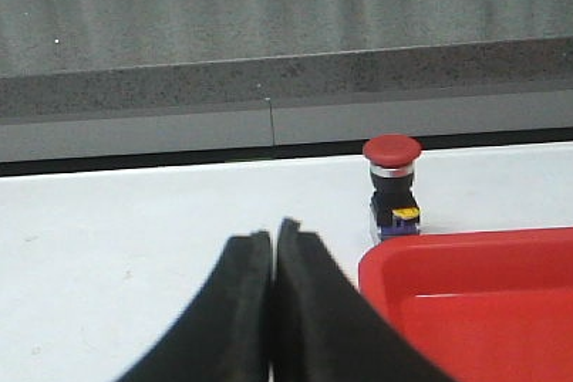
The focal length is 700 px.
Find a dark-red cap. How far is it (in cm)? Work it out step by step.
Position in the image: (386, 149)
Opposite edges: (363, 151), (421, 151)
Apparent size = 421 - 363 = 58 px
Actual size ~ 3.7 cm
Depth = focal length * actual size / apparent size = 700 * 3.7 / 58 = 44.7 cm
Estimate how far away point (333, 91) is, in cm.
60.6
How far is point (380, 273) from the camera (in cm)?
40.7
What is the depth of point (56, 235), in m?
0.542
